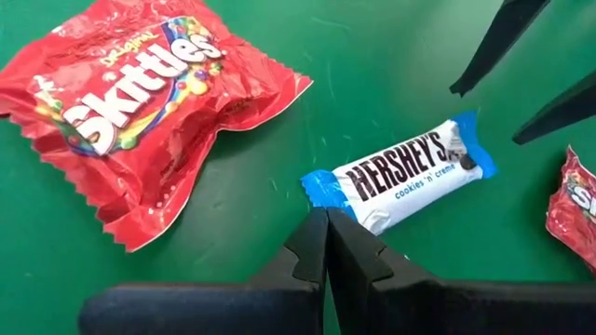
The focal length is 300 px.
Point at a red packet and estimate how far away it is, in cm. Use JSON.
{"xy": [135, 113], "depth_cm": 8.6}
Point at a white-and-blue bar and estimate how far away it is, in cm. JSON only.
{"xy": [399, 174], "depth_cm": 11.6}
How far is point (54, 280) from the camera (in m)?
0.074
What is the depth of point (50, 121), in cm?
7.9
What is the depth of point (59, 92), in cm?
8.1
